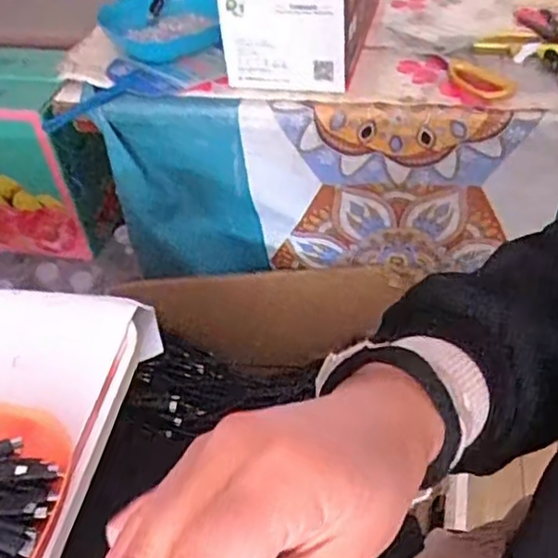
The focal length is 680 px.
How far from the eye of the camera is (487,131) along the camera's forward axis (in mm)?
653

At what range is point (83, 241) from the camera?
99.8cm

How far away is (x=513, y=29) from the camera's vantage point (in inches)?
28.97

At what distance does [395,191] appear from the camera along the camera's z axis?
0.722m

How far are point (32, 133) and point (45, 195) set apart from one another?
0.098m

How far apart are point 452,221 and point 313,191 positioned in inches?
6.09

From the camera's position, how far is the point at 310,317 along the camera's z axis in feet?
2.799

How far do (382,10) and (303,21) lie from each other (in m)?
0.199

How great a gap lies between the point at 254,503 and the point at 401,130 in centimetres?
54.1

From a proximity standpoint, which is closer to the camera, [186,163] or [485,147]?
[485,147]

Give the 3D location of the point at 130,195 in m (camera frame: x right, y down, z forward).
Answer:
(-0.170, -0.093, 0.795)

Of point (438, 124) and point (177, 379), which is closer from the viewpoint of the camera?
point (438, 124)

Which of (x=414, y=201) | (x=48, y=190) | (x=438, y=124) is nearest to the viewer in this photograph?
(x=438, y=124)

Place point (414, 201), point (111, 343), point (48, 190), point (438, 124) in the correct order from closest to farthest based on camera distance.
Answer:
point (111, 343), point (438, 124), point (414, 201), point (48, 190)

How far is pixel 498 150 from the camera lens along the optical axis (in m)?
0.662

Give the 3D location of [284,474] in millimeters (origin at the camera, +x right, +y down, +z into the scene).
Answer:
(2, 56, 189)

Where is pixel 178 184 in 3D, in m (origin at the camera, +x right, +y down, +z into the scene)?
(-0.112, -0.103, 0.775)

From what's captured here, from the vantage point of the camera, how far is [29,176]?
918 mm

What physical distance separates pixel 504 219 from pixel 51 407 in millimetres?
489

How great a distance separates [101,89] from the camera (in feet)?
2.343

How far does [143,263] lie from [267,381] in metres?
0.238

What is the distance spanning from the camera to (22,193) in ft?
3.116
